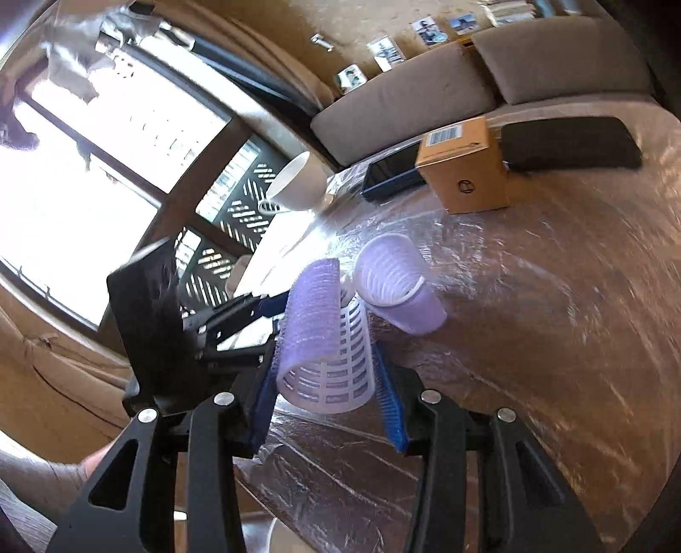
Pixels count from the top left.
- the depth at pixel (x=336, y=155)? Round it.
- 1.35 m
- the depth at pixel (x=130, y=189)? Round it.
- 0.88 m
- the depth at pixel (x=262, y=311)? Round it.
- 0.21 m
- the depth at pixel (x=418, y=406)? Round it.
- 0.07 m
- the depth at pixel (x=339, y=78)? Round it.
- 1.08 m
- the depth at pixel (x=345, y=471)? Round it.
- 0.15 m
